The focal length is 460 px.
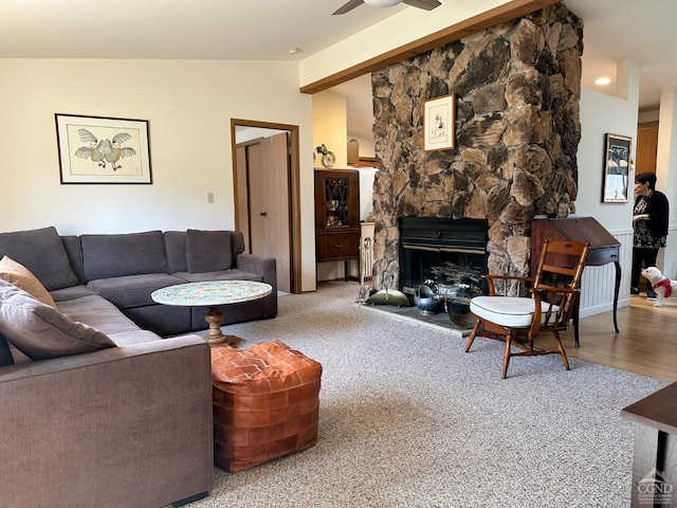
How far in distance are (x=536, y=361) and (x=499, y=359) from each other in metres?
0.25

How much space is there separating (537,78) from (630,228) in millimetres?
2280

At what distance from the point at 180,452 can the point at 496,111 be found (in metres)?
3.33

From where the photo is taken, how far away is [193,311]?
388 cm

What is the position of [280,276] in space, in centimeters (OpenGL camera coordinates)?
(-73, -29, -580)

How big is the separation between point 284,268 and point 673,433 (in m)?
4.82

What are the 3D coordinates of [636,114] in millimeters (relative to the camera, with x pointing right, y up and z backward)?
(2991, 1397, -4598)

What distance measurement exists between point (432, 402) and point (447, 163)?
2.39 metres

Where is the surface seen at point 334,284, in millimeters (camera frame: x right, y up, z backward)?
(-51, -415, -6297)

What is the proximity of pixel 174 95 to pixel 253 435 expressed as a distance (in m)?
3.89

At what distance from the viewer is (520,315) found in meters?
2.80

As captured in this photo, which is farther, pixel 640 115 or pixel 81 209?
pixel 640 115

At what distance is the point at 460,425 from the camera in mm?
2227

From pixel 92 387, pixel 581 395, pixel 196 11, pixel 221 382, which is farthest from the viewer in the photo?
pixel 196 11

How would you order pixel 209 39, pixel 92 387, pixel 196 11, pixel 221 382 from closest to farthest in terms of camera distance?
pixel 92 387 < pixel 221 382 < pixel 196 11 < pixel 209 39

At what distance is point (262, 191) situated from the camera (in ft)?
19.8

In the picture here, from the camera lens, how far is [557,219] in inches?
138

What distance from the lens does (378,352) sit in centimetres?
334

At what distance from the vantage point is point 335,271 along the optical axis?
21.7ft

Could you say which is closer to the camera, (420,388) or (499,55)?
(420,388)

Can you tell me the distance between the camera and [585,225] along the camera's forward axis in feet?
12.2

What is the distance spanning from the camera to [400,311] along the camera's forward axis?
14.4 feet

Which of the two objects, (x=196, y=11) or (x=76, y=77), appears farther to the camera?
(x=76, y=77)
